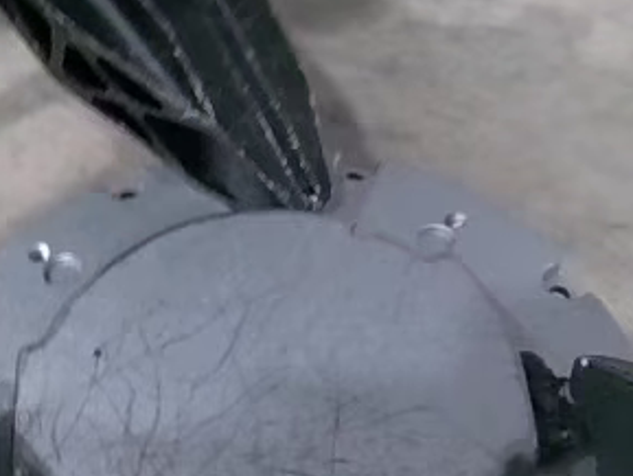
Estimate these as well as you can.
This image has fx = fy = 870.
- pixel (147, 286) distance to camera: 0.11 metres
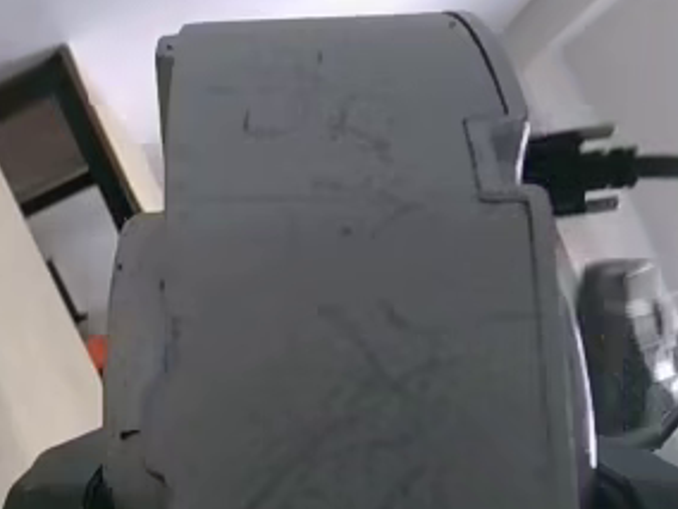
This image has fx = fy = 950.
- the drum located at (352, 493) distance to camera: 0.07 metres
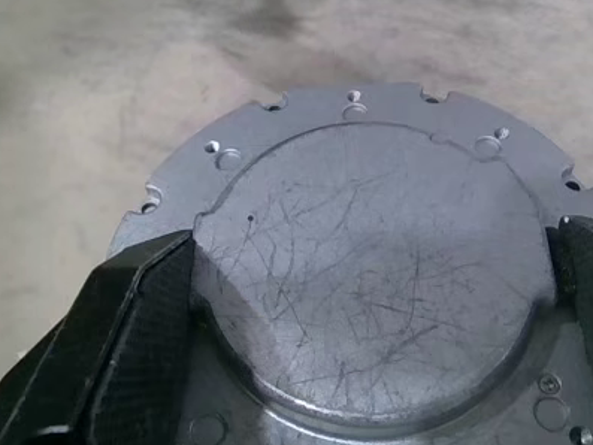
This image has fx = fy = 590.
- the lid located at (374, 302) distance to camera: 0.09 metres
